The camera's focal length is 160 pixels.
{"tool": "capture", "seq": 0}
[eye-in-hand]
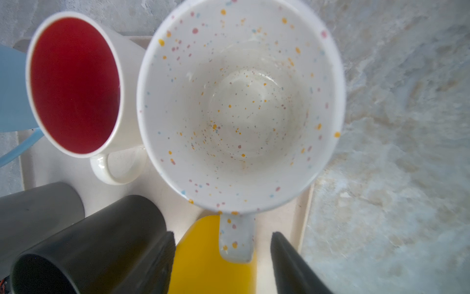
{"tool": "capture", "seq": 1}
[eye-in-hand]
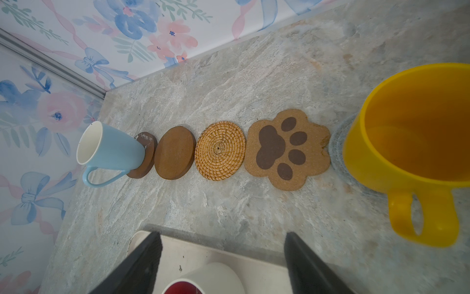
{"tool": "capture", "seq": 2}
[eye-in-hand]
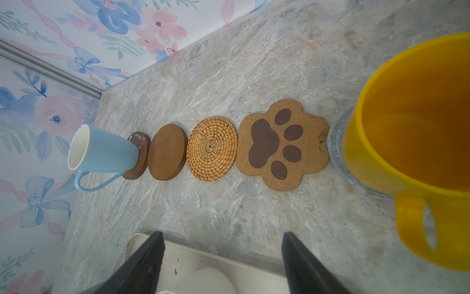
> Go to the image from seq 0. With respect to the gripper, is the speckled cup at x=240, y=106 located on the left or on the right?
right
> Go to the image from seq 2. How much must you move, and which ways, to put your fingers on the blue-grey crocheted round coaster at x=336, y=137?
5 inches right, 0 inches up, 4 inches forward
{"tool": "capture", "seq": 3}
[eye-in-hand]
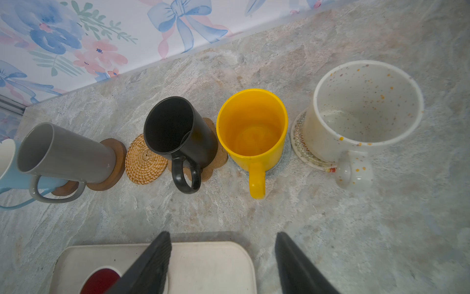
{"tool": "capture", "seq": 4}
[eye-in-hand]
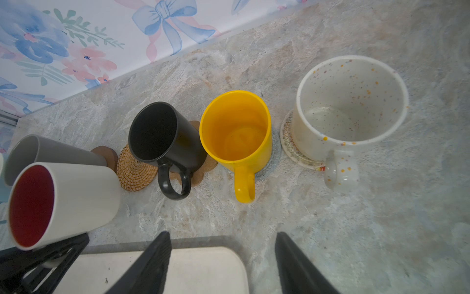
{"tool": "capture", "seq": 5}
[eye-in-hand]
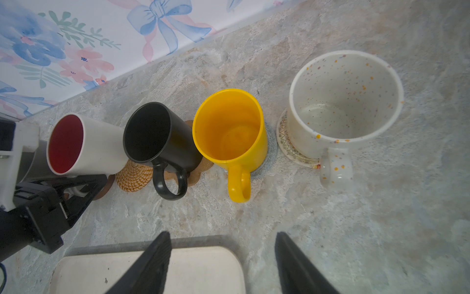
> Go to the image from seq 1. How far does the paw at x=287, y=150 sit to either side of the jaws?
4 inches right
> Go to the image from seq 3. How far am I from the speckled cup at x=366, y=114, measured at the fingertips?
about 10 inches
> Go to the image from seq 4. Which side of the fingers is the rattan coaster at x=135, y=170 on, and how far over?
7 inches left
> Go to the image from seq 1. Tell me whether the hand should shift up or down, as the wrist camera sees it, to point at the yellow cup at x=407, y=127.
up
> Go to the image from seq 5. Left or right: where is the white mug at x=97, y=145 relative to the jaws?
left
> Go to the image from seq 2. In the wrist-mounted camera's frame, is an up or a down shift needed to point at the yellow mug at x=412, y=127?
up
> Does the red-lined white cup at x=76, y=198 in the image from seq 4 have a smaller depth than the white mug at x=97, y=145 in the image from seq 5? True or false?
true
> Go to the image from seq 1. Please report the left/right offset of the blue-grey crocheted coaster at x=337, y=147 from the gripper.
6 inches right
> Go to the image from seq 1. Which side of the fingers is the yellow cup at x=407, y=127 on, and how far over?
8 inches right
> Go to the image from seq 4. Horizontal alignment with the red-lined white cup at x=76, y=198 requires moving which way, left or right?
left
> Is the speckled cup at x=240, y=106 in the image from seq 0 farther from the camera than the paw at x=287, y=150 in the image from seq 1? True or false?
false
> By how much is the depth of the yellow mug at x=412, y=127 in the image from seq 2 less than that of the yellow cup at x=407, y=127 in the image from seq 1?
1 inch
